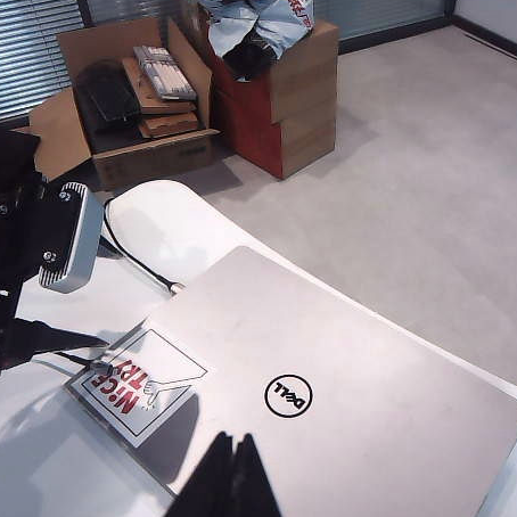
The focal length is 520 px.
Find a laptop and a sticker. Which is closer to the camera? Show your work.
Laptop: pixel (376, 433), depth: about 41.0 cm
Sticker: pixel (156, 376), depth: about 45.4 cm
Compare the depths: 41.0 < 45.4
Answer: laptop
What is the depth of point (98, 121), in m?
1.886
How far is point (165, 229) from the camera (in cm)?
62.7
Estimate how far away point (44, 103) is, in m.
2.044
